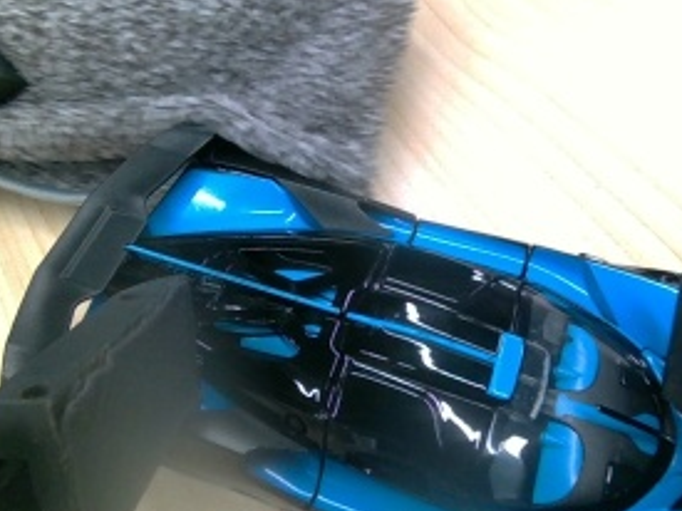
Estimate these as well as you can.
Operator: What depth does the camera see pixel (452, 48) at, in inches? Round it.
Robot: 7 in from the camera.
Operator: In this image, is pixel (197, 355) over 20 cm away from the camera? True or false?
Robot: false
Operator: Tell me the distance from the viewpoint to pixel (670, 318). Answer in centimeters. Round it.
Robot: The camera is 8 cm from pixel (670, 318).
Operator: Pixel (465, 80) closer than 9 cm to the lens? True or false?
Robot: false
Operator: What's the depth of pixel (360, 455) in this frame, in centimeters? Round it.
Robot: About 9 cm from the camera.
